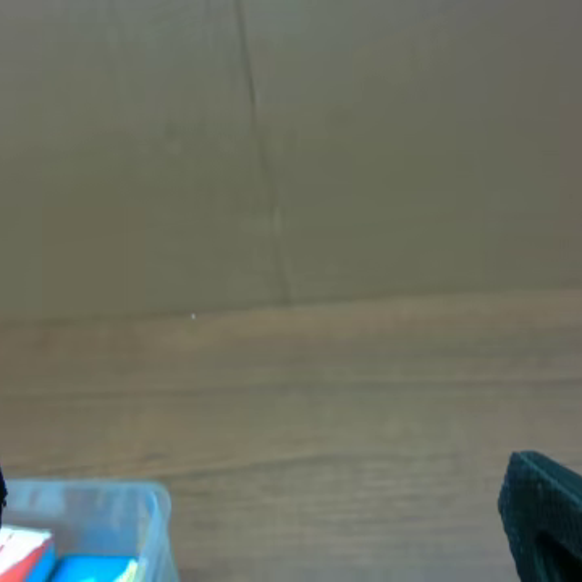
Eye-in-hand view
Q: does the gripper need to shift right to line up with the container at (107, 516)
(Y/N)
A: N
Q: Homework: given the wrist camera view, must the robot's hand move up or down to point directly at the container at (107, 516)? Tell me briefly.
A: Should be down.
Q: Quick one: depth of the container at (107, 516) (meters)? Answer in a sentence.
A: That's 0.343 meters.
